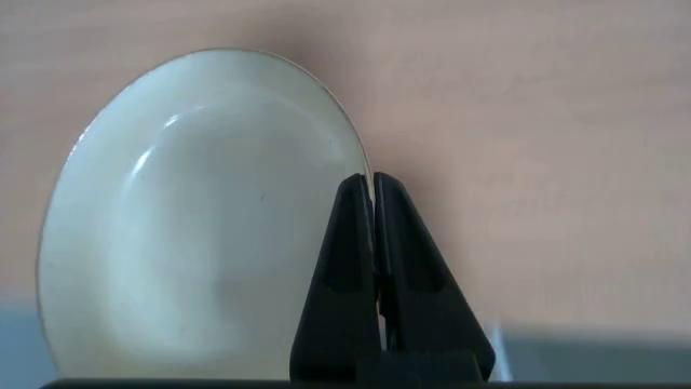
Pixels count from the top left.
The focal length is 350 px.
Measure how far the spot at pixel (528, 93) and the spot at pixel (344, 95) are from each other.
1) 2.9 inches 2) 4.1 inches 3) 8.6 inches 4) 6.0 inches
2
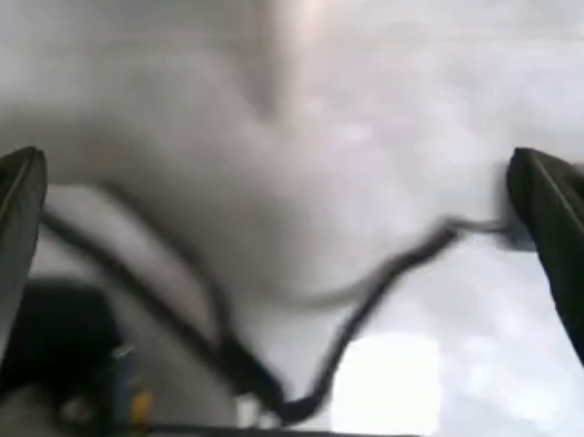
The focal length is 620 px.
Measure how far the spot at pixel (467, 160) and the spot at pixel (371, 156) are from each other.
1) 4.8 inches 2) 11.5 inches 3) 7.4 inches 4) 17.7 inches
1
